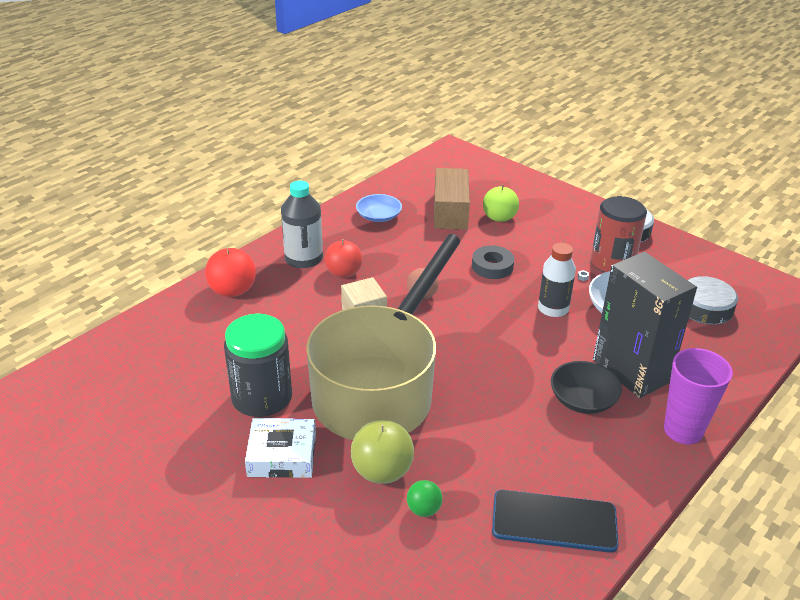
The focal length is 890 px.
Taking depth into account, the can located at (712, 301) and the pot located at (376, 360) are 0.5 meters apart.
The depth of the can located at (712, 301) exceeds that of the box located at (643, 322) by 0.2 meters.
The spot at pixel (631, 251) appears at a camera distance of 1.4 meters.
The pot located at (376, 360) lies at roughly 1.3 meters from the camera.
